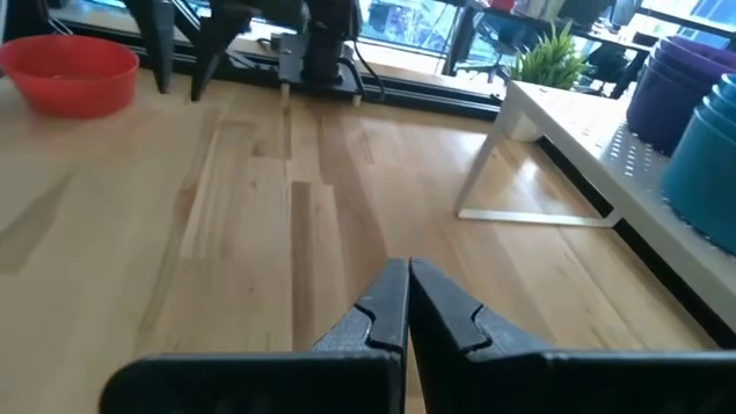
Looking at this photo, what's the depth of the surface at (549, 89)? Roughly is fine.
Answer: about 33 centimetres
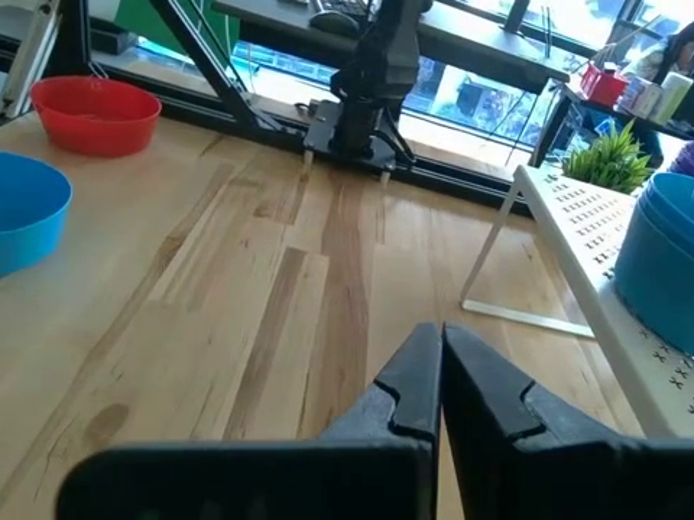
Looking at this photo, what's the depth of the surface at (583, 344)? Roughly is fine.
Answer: about 46 centimetres
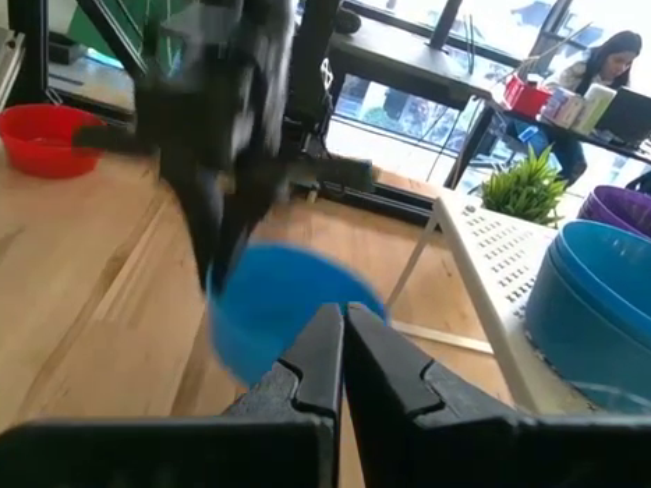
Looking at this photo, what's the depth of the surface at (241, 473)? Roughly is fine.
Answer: about 3 centimetres
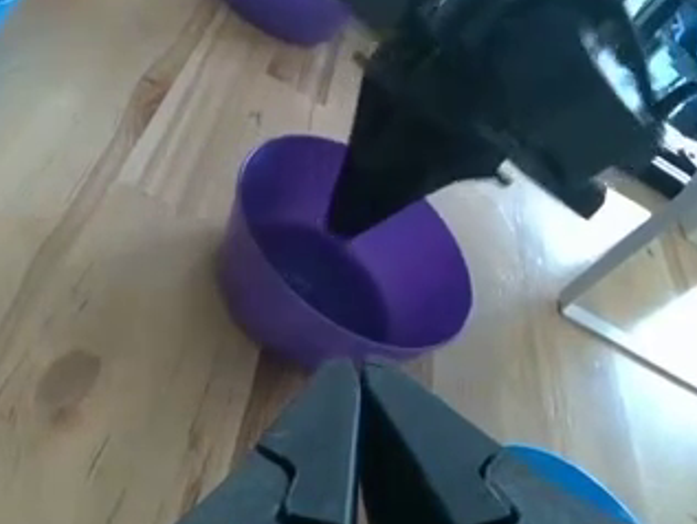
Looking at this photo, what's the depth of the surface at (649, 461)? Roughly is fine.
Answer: about 40 centimetres
